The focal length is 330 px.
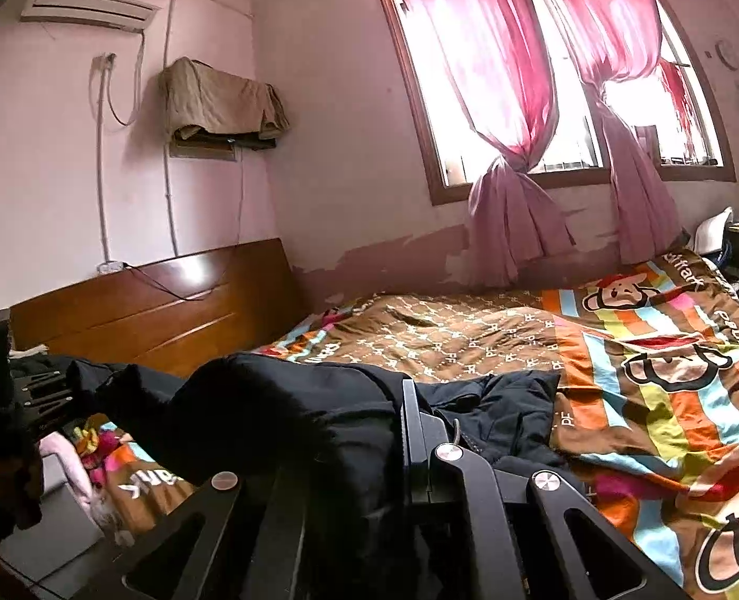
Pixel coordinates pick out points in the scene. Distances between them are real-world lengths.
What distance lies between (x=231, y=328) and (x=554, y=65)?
6.410ft

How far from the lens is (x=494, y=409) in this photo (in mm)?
448

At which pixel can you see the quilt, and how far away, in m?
(640,372), 0.520 m

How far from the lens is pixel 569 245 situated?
49.03 inches

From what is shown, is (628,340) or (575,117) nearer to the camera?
(628,340)

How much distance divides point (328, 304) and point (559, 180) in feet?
4.563

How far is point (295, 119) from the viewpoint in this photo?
5.443 feet

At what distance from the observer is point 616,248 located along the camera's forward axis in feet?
3.867

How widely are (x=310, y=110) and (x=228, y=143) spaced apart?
1.626ft

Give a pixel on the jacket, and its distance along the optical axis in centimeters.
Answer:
(292,405), 9.9 centimeters

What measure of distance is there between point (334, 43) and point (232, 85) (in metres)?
0.627

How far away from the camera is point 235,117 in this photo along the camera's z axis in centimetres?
136.5

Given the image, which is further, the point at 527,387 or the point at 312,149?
the point at 312,149

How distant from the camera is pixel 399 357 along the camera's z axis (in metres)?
0.853

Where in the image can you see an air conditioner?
(87, 6)

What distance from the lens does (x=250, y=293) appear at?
148.3 centimetres

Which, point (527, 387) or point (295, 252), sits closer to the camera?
point (527, 387)

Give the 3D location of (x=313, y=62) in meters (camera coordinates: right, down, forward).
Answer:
(-0.338, -1.387, 1.519)

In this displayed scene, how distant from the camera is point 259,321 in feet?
4.915

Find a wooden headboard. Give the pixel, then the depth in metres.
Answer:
[155, 298], 1.028 metres

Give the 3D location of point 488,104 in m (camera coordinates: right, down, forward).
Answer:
(0.523, -0.877, 1.196)
